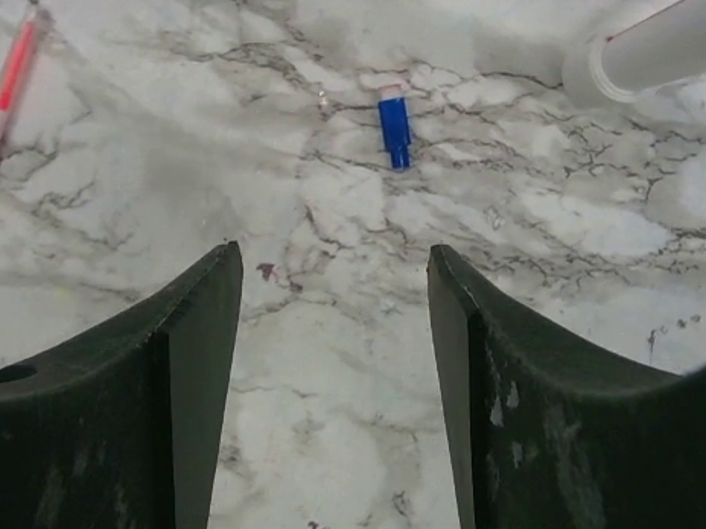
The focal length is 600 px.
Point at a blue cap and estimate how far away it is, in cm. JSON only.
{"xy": [393, 116], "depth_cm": 28.2}
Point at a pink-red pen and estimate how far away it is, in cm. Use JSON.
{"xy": [22, 50], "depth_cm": 28.9}
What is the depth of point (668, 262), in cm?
29.3
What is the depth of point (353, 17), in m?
0.292
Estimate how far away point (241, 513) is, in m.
0.302
